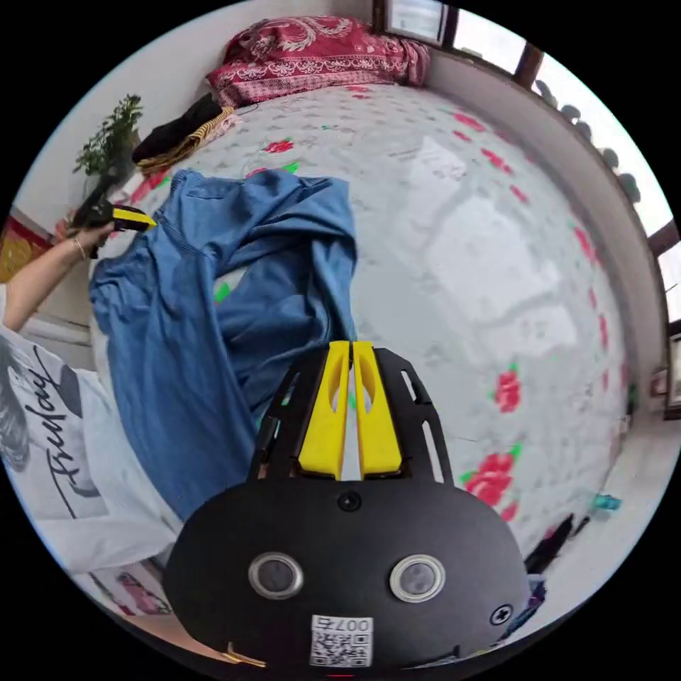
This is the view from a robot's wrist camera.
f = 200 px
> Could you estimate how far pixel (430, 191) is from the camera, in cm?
It's roughly 25.3 centimetres from the lens.
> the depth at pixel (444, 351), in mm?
Estimated at 221 millimetres.
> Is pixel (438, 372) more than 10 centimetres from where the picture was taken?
yes
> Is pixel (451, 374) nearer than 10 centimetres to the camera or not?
no
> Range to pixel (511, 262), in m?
0.240 metres, roughly.
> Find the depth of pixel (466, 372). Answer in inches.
The depth is 8.6 inches.
